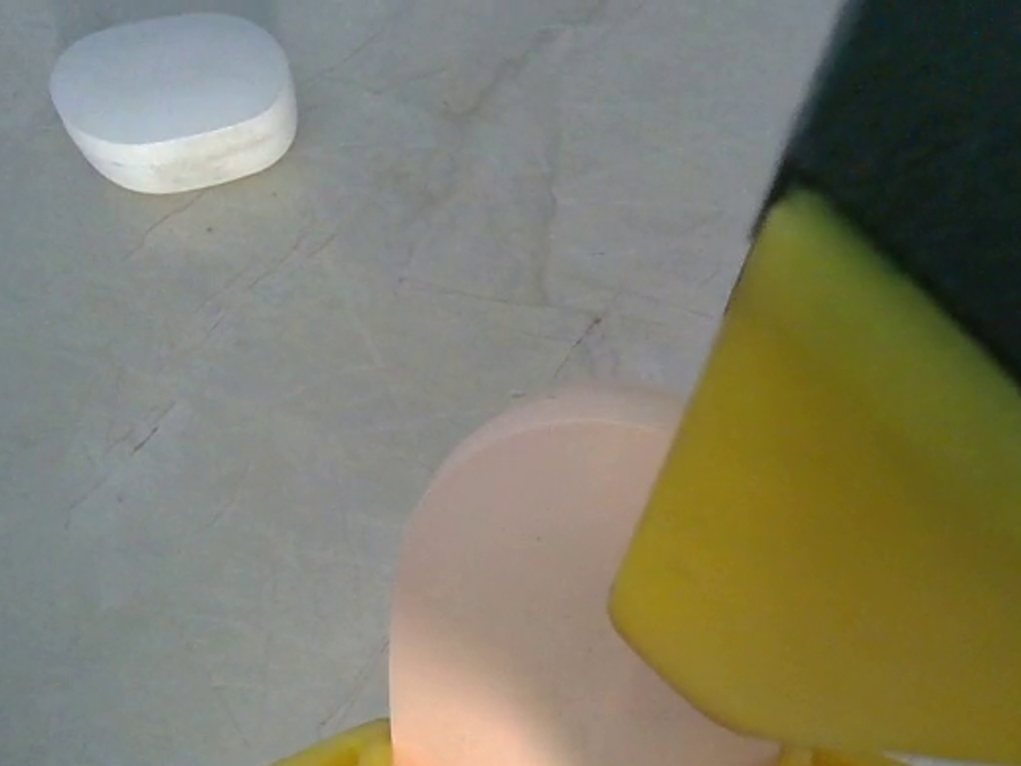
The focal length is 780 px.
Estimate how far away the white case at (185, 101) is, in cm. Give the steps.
Real size ≈ 5.7 cm
Edges: (66, 126), (293, 80)
Size in the image = √((293 − 66)² + (126 − 80)²) = 232 px
Depth = focal length × real size ÷ size in the image = 780 × 5.7 ÷ 232 = 19.2 cm
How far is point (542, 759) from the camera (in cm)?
7.5
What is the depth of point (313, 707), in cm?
18.3
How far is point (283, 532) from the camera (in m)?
0.195
